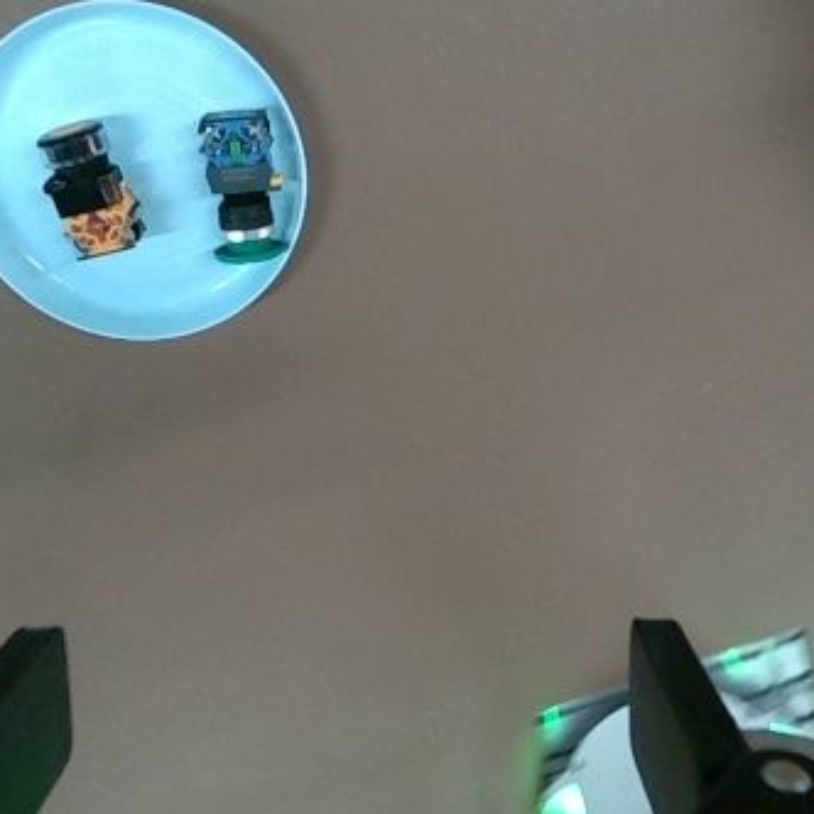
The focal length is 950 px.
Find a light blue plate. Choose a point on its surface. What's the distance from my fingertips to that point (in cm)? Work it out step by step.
Where the fingertips would meet: pixel (354, 642), depth ~ 16.4 cm
Light blue plate: pixel (131, 64), depth ~ 49.7 cm
Forward = object depth - fingertip depth = 49.7 - 16.4 = 33.3 cm
Right of the fingertips ~ -13.8 cm
Down from the fingertips ~ -17.6 cm
Distance = sqrt(forward**2 + right**2 + down**2) = sqrt(33.3**2 + (-13.8)**2 + (-17.6)**2) = 40.1 cm
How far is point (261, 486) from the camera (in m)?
0.594
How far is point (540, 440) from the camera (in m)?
0.595
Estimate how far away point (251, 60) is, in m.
0.482
